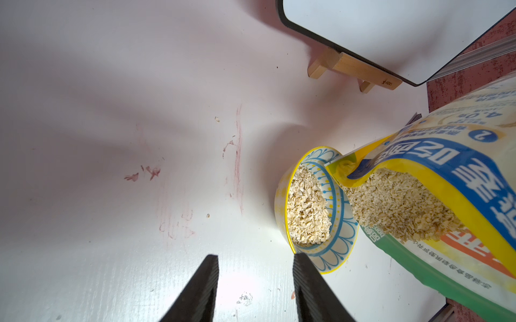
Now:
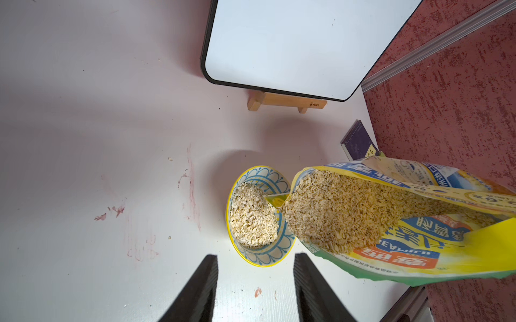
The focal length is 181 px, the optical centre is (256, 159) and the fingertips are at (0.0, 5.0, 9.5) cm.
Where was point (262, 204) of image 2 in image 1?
[320, 195]
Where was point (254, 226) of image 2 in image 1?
[309, 221]
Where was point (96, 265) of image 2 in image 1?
[122, 236]
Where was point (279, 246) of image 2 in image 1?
[333, 250]
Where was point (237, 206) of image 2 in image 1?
[293, 193]
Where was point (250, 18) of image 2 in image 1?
out of view
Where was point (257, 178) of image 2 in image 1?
[316, 162]
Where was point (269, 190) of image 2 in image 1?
[325, 178]
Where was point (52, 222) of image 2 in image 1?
[73, 174]
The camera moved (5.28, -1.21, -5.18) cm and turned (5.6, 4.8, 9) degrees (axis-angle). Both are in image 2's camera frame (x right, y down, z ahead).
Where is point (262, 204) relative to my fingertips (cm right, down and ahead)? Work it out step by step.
Match in image 1: (320, 195)
Lens distortion: small
Without the rotation = (320, 195) rotated by (-5.6, -4.8, -9) degrees = (311, 203)
Disparity in x = 311 − 262 = 49 px
Pixels from centre = 311 − 256 = 55 px
Depth = (focal length × move right − pixels from centre × move ahead) ÷ disparity = (181 × 5.28 − 55 × (-5.18)) ÷ 49 = (955.68 − (-284.9)) ÷ 49 = 1240.58 ÷ 49 = 25.3 cm
Right of the camera ≈ 0.9 cm
Down from the camera ≈ 5.8 cm
Offset = (right, down, depth) − fingertips = (0.9, 5.8, 25.3) − (0.0, 5.0, 9.5) = (0.9, 0.8, 15.8) cm
If I closed now, would that point be between the fingertips? no
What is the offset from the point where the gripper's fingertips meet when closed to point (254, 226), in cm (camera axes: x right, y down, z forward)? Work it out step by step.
Match in image 1: (309, 221)
Lens distortion: small
Without the rotation = (309, 221) rotated by (-5.6, -4.8, -9) degrees = (305, 232)
Disparity in x = 305 − 254 = 51 px
Pixels from centre = 305 − 256 = 49 px
Depth = (focal length × move right − pixels from centre × move ahead) ÷ disparity = (181 × 5.28 − 49 × (-5.18)) ÷ 51 = (955.68 − (-253.82)) ÷ 51 = 1209.5 ÷ 51 = 23.7 cm
Right of the camera ≈ -0.2 cm
Down from the camera ≈ 8.2 cm
Offset = (right, down, depth) − fingertips = (-0.2, 8.2, 23.7) − (0.0, 5.0, 9.5) = (-0.2, 3.2, 14.2) cm
If I closed now, would that point be between the fingertips? no
